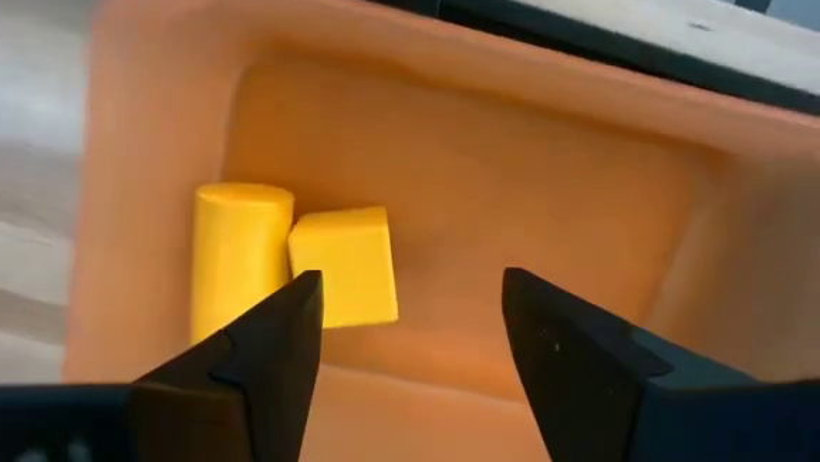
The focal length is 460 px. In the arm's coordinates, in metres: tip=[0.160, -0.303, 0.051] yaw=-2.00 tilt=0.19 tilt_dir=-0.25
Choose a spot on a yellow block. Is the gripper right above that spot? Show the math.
Yellow block: at (341, 238)
Where the gripper would land: (409, 230)
Offset right in the image: about -0.021 m
Offset up in the image: about 0.005 m
Image right, in the arm's axes = (cos(yaw), sin(yaw)) = (cos(-2.00), sin(-2.00)) = (-0.416, -0.909)
Image up, in the arm's axes = (-sin(yaw), cos(yaw)) = (0.909, -0.416)
Move = offset right * image right + offset up * image up = -0.021 * (-0.416, -0.909) + 0.005 * (0.909, -0.416) = (0.013, 0.017) m
Target = tip + move = (0.160, -0.303) + (0.013, 0.017) = (0.173, -0.286) m
Length of the move = sqrt(0.013^2 + 0.017^2) = 0.021 m
Lined up (within 0.02 m)? 0.021 >= 0.02, so no
